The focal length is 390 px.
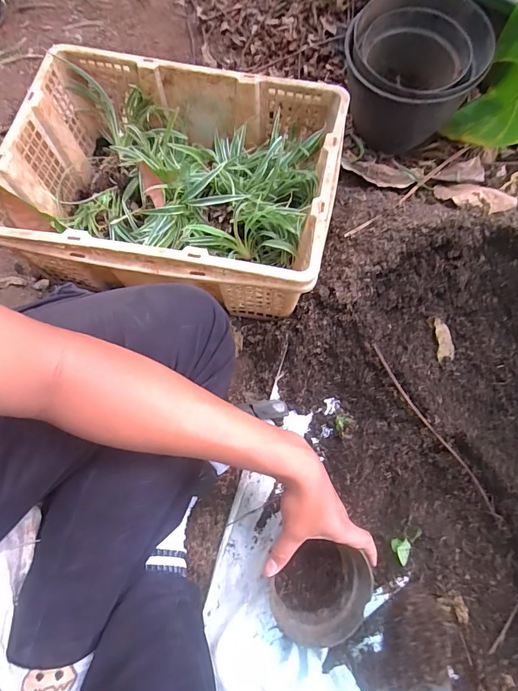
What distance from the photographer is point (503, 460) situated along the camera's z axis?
54.0cm

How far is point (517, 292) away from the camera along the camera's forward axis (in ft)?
1.859

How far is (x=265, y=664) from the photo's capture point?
49.4 cm

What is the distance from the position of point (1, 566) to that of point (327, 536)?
14.24 inches

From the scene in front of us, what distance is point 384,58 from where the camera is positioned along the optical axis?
73.5 centimetres

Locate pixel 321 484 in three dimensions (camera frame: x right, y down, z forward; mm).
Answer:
(68, 152, 424)

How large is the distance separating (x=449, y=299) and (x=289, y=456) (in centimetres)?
36.1

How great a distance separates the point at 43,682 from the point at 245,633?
0.237 m

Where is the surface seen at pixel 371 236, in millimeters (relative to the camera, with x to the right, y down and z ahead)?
(179, -174, 633)

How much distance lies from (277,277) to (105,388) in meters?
0.256

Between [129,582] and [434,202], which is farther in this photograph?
[434,202]

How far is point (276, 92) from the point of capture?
627 mm

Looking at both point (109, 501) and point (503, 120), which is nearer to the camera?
point (109, 501)

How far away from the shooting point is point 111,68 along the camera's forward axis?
0.638m

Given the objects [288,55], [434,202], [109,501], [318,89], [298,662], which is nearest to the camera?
[109,501]

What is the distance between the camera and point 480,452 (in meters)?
0.539

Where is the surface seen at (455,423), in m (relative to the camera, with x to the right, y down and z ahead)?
(0.275, 0.109, 0.547)

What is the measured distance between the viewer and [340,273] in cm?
62.0

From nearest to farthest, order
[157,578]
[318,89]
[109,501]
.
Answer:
[109,501]
[157,578]
[318,89]

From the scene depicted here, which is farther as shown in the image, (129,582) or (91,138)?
(91,138)

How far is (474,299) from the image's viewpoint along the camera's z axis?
598mm

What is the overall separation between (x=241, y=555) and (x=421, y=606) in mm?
251

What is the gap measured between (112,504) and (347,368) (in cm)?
38.5
